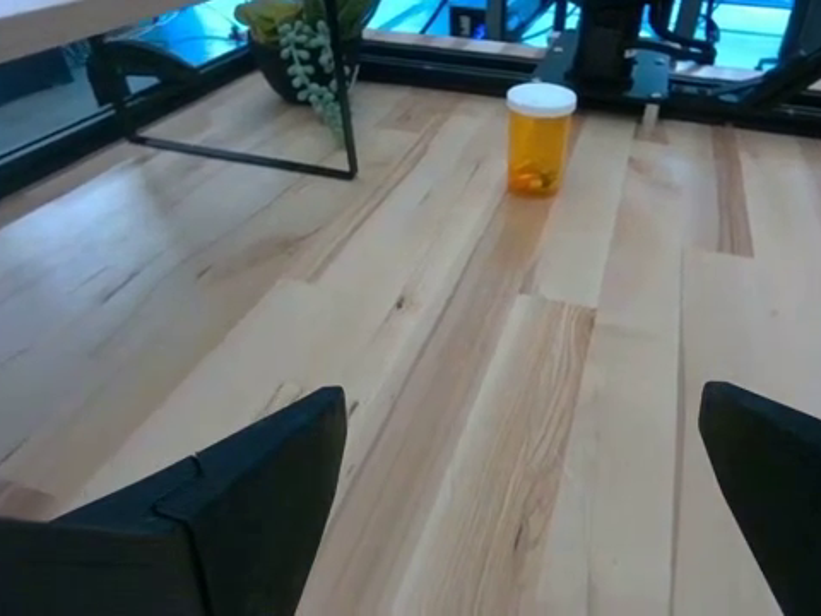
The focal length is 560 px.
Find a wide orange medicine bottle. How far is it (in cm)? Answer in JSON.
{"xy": [541, 101], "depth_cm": 35.7}
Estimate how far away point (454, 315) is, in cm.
29.4
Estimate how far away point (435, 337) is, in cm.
28.1
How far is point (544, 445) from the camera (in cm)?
23.3
